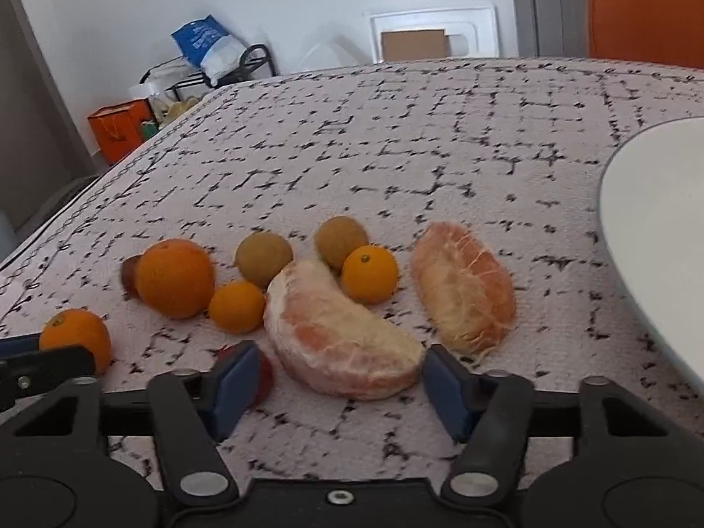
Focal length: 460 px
Operator: Would a coin placed midway between the peeled pomelo segment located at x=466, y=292 and the brownish round fruit located at x=264, y=253 be on the right of the brownish round fruit located at x=264, y=253 in the photo?
Robot: yes
Operator: Pulling a string tight with the brownish round fruit located at x=264, y=253 as the anchor and the peeled pomelo segment as the far end, which way does it stretch in the image, right or left?
Robot: right
